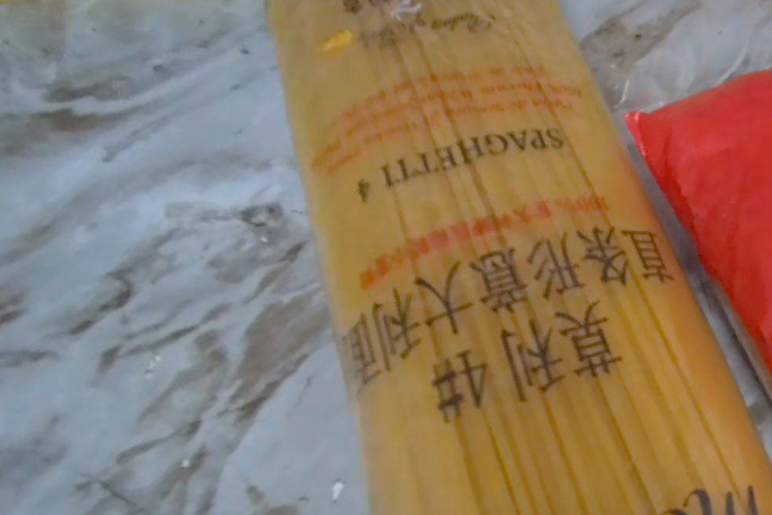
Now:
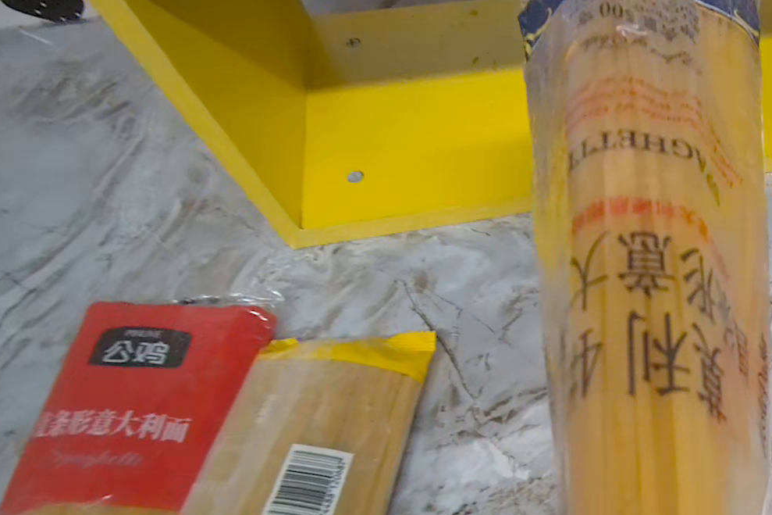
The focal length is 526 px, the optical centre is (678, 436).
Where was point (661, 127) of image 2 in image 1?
moved
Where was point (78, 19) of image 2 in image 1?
out of view
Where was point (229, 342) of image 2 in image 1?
out of view
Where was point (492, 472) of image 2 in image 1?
out of view
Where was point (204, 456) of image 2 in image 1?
out of view
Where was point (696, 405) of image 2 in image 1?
moved
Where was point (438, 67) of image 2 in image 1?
out of view
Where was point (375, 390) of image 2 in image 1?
out of view
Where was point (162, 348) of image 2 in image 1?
out of view
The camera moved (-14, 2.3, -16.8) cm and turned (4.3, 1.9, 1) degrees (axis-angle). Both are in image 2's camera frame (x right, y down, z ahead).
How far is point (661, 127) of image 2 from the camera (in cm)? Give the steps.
In image 1: it moved, so can't triangulate
Depth by eye: about 10.5 cm
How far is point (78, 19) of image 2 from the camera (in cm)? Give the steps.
In image 1: out of view, so can't triangulate
Depth by eye: about 40.1 cm
